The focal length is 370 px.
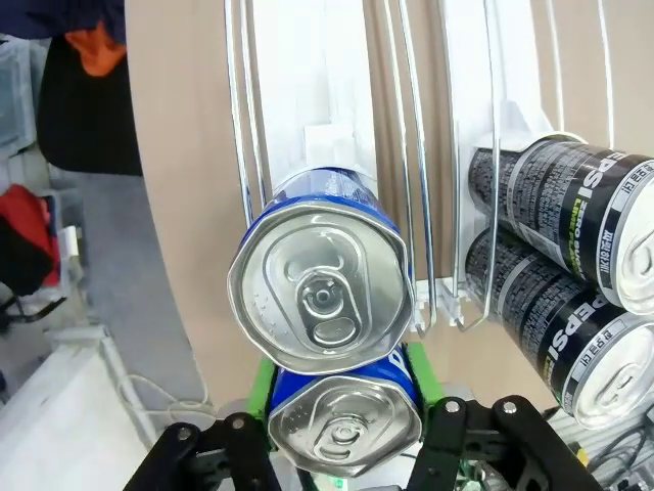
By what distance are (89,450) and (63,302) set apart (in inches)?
24.12

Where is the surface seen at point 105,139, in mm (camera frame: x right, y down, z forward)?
(-498, -274, 667)

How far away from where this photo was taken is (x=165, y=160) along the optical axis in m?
0.218

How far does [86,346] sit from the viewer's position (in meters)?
1.288

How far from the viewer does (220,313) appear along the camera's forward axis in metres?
0.258

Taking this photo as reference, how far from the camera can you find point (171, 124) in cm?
21.0

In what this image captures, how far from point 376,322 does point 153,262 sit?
4.196 feet

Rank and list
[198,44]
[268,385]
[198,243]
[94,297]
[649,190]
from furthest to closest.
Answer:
[94,297]
[198,243]
[198,44]
[268,385]
[649,190]

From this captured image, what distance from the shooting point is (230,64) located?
0.641 ft

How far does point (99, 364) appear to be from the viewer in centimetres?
126.5

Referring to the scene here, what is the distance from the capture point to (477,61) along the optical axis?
0.197 m

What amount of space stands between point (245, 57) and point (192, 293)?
0.535ft

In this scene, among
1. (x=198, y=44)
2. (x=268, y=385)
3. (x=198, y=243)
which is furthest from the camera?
(x=198, y=243)

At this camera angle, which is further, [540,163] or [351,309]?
[540,163]

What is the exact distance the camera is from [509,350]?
0.284m

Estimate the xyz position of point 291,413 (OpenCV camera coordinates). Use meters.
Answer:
(-0.014, 0.050, 0.117)

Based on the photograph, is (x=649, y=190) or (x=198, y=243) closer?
(x=649, y=190)

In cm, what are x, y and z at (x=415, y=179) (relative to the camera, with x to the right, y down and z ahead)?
(5.2, -5.5, 22.7)

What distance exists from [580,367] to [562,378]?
12 millimetres

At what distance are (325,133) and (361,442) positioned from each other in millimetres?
168

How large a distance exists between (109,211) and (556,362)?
4.462ft

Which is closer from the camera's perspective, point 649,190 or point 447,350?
point 649,190

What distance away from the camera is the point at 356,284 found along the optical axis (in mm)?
99
